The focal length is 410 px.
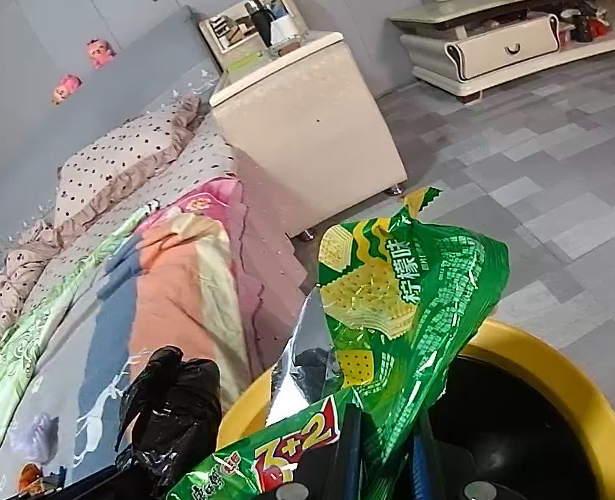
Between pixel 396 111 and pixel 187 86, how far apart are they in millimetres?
1067

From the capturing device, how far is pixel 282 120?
47.73 inches

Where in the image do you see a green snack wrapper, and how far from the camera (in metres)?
[408,305], 0.109 metres

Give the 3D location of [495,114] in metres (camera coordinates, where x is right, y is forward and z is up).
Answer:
(0.783, 1.564, 0.619)

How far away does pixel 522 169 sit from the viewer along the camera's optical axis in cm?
119.2

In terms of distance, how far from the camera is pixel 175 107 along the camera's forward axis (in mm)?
1726

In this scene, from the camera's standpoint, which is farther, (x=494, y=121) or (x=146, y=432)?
(x=494, y=121)

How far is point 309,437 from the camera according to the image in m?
0.110

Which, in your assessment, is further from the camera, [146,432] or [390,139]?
[390,139]

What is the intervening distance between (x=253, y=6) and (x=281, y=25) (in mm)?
272

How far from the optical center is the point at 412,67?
225.2 cm

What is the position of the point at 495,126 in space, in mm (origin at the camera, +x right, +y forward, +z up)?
(736, 1479, 531)

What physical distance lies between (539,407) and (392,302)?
15.6cm

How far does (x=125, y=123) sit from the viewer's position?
1.818 metres

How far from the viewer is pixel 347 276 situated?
0.120m

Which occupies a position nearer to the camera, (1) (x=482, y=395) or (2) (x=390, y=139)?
(1) (x=482, y=395)

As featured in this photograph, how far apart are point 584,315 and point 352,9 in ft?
6.758

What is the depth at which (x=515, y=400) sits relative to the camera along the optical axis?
0.212 metres
